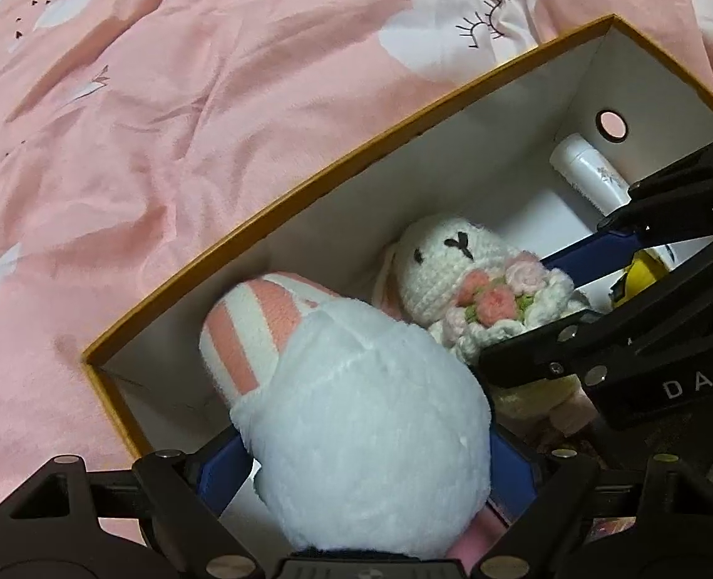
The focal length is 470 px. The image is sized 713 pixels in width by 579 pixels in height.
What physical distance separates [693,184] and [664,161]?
0.114 metres

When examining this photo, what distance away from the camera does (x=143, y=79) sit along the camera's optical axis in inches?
11.28

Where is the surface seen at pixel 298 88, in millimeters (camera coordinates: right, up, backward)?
(-38, 132, -284)

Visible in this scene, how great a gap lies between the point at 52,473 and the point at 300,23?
30.5cm

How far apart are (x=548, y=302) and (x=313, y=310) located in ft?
0.298

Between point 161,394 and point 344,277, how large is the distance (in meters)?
0.103

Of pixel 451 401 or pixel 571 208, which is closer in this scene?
pixel 451 401

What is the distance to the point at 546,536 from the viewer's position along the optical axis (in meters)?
0.062

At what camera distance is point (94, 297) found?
222 mm

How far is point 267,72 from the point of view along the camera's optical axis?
284mm

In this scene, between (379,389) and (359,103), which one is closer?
(379,389)

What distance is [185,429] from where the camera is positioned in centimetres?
17.9

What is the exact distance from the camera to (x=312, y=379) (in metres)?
0.118

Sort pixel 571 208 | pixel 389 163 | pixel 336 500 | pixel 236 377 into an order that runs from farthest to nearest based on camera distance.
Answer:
pixel 571 208, pixel 389 163, pixel 236 377, pixel 336 500

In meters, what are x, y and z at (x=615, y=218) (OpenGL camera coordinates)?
(0.106, 0.031, -0.169)

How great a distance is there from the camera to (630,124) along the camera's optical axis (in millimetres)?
235

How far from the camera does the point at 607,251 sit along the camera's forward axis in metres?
0.172

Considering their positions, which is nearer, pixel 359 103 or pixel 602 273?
pixel 602 273

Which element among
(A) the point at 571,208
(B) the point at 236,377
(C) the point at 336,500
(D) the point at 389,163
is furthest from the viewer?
(A) the point at 571,208

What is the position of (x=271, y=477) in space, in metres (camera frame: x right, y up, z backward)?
(-0.022, -0.049, -0.112)

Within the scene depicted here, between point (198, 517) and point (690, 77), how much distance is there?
0.274 meters

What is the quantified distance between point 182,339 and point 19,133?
1.090ft

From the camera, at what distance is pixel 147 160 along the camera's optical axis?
0.280 meters
